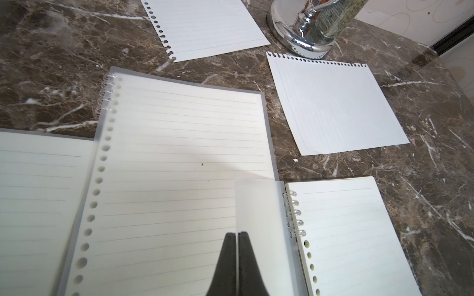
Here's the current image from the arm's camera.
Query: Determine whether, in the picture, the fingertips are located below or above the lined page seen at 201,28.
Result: below
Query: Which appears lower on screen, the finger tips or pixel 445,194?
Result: the finger tips
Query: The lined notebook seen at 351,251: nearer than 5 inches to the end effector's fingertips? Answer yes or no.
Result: no
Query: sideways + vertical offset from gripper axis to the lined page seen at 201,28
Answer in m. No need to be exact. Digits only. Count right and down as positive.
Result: (-0.05, -0.13)
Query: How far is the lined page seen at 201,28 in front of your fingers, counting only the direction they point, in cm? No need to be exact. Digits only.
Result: 25
